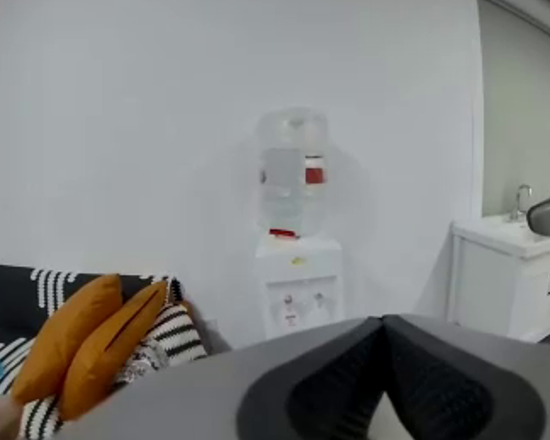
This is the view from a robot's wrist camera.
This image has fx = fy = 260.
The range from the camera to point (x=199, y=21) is 101 cm.
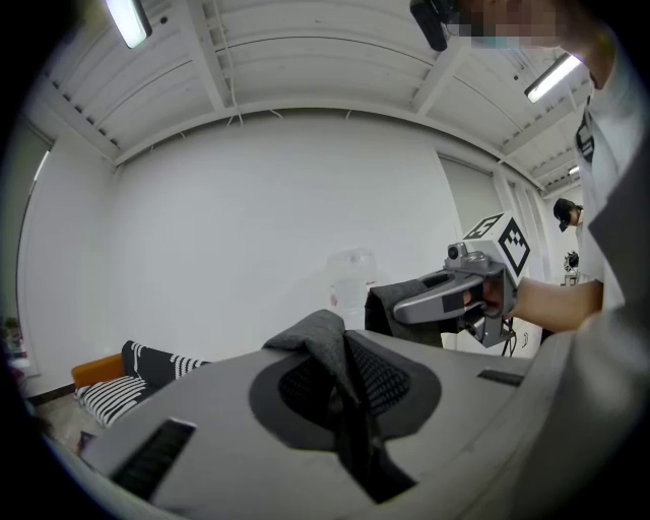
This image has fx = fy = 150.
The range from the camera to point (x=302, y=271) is 92 cm.
